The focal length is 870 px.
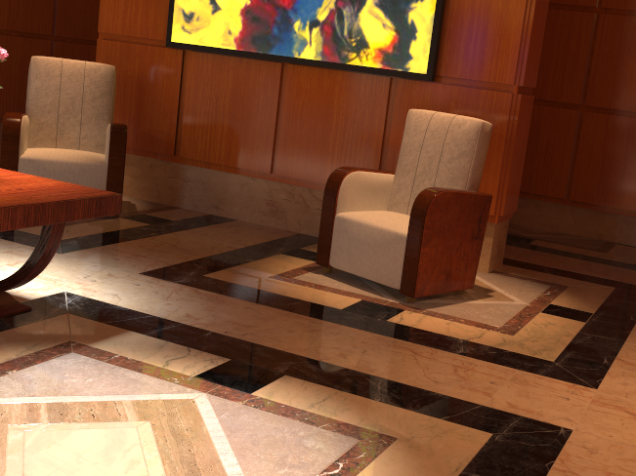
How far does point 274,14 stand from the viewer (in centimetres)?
570

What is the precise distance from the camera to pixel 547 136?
7177mm

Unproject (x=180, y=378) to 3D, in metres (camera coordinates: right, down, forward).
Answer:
(-0.48, 0.49, 3.09)

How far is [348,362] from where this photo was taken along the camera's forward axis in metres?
3.44

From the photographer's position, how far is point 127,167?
6.53m

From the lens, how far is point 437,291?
450 cm

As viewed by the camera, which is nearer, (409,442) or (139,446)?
(139,446)

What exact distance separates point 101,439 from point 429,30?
3.48 m

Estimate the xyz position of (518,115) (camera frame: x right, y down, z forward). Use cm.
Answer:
(121, -74, 513)

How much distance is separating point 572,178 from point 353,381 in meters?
4.49

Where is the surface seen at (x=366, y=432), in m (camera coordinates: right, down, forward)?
(0.16, 0.63, 2.80)

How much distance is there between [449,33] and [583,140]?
2.34 metres

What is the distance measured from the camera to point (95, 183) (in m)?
5.62

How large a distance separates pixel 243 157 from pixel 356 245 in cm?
166

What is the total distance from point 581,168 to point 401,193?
2.78 metres

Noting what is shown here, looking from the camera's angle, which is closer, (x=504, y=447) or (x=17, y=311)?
(x=504, y=447)

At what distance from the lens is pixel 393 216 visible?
15.3ft

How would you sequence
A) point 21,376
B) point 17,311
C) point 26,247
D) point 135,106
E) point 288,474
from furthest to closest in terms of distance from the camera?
1. point 135,106
2. point 26,247
3. point 17,311
4. point 21,376
5. point 288,474

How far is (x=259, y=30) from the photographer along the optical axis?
18.9 feet

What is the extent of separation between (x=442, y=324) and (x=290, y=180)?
82.5 inches

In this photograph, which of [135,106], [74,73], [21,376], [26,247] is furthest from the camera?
[135,106]

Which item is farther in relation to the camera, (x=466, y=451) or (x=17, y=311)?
(x=17, y=311)

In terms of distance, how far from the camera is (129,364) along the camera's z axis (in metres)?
3.18
